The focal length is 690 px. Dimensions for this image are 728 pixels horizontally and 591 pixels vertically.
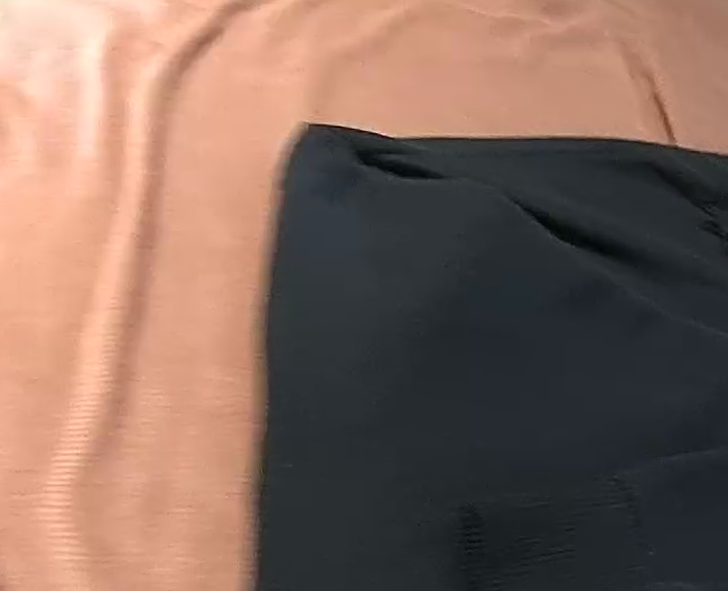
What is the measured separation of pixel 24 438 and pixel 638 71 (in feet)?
1.24

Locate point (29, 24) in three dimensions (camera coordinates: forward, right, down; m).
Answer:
(0.295, -0.159, -0.144)

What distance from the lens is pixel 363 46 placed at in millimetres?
324

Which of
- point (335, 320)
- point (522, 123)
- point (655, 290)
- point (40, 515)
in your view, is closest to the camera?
point (40, 515)

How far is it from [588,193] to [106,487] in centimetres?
21.5

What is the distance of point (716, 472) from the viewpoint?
0.596 ft

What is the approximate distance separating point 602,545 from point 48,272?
175 millimetres

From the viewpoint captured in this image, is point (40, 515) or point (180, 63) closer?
point (40, 515)

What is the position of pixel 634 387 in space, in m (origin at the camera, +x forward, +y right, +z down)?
(0.206, 0.086, 0.026)

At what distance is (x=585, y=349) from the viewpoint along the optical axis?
0.21 metres

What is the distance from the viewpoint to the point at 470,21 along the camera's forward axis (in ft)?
1.21

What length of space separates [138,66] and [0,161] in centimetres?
7.9

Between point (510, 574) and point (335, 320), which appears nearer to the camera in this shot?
point (510, 574)

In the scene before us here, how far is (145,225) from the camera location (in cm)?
21.7

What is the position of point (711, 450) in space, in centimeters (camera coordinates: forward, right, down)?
(19.1, 10.9, 4.3)

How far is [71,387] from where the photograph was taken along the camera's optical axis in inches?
6.78

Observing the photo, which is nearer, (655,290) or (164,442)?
(164,442)

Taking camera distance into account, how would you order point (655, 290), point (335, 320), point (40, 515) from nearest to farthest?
point (40, 515) < point (335, 320) < point (655, 290)

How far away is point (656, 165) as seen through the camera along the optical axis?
0.995ft

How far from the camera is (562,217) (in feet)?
0.84

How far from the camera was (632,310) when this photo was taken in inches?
9.16

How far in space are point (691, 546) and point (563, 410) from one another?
0.05 metres
